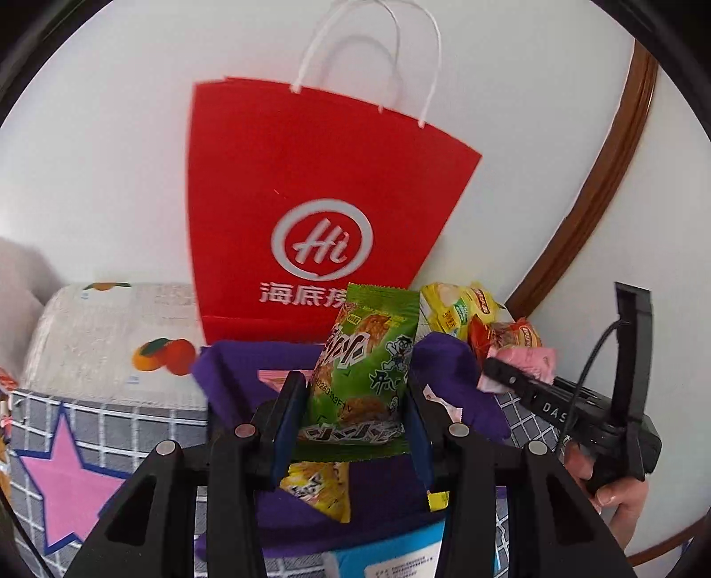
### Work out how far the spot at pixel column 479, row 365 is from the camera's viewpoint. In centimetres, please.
34.9 cm.

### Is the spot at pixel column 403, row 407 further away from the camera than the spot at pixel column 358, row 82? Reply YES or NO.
NO.

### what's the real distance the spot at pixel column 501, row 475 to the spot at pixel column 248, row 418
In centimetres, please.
24.1 cm.

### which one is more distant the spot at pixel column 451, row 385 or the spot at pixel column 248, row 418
The spot at pixel column 451, row 385.

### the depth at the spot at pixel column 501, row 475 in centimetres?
5.9 cm.

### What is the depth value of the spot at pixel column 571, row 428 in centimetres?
11.2 cm.

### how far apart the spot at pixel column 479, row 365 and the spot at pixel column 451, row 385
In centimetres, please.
5.1 cm.

